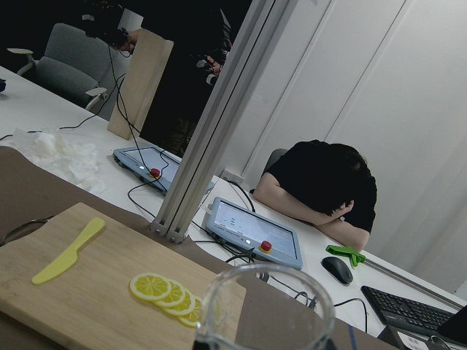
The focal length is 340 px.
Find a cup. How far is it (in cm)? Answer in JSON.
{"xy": [278, 295], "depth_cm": 17.8}
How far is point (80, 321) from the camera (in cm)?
39.8
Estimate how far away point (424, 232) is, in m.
2.350
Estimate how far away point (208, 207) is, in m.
1.073
